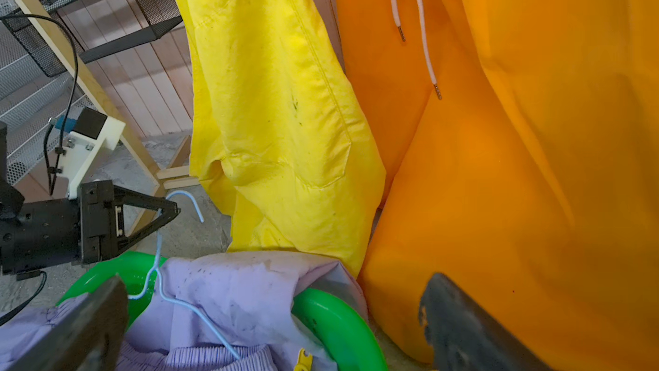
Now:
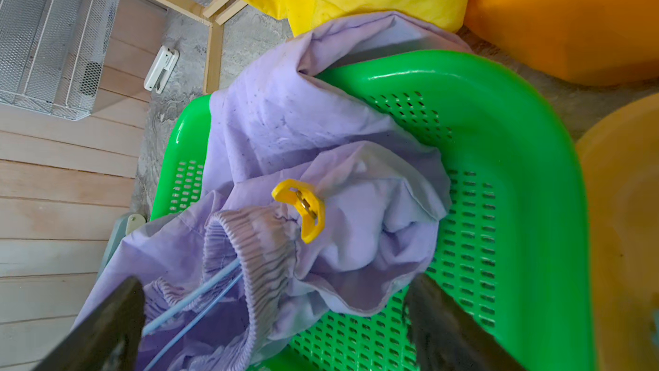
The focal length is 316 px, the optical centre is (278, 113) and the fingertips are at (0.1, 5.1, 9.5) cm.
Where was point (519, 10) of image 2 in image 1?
[381, 288]
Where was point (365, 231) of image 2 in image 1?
out of view
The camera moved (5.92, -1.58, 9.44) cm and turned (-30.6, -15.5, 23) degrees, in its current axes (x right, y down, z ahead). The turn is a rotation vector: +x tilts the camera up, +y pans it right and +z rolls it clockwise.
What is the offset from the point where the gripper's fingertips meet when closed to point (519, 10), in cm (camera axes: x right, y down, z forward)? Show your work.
Same point in image 1: (381, 288)
Lens distortion: small, but non-square pixels can throw off triangulation
Depth by eye: about 20.2 cm
Right of the camera: about 15.5 cm
Down from the camera: about -6.1 cm
From the fingertips = (right, down, depth) - fingertips = (15.5, -6.1, 20.2) - (0.1, 5.1, 9.5) = (15.4, -11.2, 10.7) cm
Between the fingers? no
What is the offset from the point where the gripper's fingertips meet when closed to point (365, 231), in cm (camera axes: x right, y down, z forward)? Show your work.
Same point in image 1: out of view, so can't triangulate
Depth by eye: about 19.3 cm
Right of the camera: about 5.4 cm
Down from the camera: about 6.7 cm
From the fingertips = (right, down, depth) - fingertips = (5.4, 6.7, 19.3) - (0.1, 5.1, 9.5) = (5.3, 1.6, 9.8) cm
Between the fingers? no
